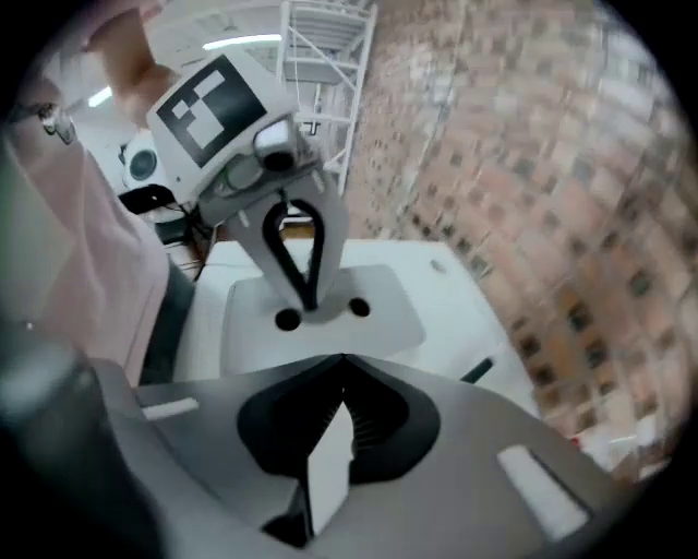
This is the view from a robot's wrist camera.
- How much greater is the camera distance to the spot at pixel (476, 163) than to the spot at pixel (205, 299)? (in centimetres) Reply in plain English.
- Roughly 8.7 cm farther from the camera.
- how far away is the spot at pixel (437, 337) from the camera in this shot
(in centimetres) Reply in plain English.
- Depth: 24.7 cm.
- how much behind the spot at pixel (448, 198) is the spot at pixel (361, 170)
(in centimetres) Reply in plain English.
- My estimate is 59.2 cm.
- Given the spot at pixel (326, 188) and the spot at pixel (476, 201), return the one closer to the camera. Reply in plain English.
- The spot at pixel (326, 188) is closer to the camera.
